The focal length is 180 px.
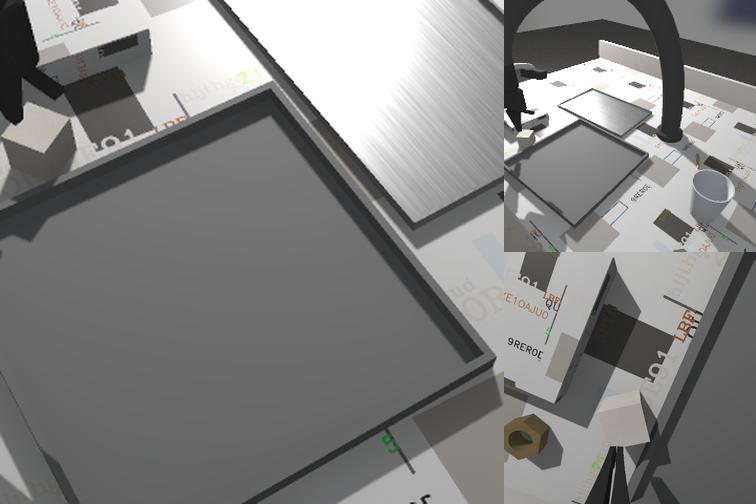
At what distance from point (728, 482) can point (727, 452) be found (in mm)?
41

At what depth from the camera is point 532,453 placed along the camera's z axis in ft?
0.62

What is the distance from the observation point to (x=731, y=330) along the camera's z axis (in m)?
0.17

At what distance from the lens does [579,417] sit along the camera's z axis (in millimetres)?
201

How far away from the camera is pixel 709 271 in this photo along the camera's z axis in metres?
0.17

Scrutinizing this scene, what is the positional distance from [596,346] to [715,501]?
230mm

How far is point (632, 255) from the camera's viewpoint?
0.16 metres

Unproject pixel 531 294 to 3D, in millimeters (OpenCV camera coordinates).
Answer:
(-78, -66, 145)

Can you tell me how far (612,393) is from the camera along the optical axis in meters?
0.19

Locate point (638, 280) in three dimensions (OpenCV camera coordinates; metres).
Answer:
(0.008, -0.090, 0.169)

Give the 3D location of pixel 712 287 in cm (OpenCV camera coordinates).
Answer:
(7.7, -8.4, 16.9)

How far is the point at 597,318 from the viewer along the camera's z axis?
0.573 ft

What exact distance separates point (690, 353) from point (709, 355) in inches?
1.01

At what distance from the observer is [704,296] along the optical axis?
0.17m

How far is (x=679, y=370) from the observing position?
182 millimetres
